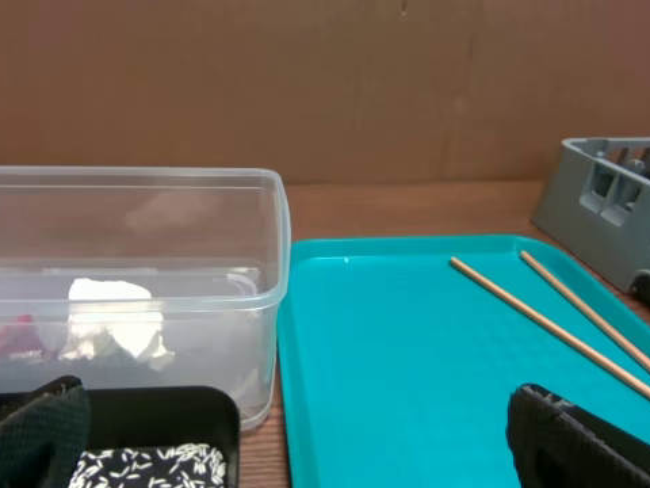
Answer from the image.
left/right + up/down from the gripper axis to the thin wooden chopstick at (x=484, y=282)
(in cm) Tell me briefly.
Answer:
The gripper should go 17.3 cm right and 14.1 cm down.
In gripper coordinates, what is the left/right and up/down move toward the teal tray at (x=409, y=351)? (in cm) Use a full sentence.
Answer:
It's 8.5 cm right and 15.2 cm down in the gripper's frame.
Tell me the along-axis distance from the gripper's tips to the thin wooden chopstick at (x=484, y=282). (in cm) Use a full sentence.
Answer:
Counting only the direction the gripper points, the thin wooden chopstick at (x=484, y=282) is ahead of the jaw tips by 28.5 cm.
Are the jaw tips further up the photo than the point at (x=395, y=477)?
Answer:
Yes.
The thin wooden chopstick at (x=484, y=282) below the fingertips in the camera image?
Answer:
No.
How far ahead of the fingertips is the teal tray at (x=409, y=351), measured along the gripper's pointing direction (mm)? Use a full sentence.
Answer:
Ignoring sideways offset, the teal tray at (x=409, y=351) is ahead of the fingertips along the approach axis by 200 mm.
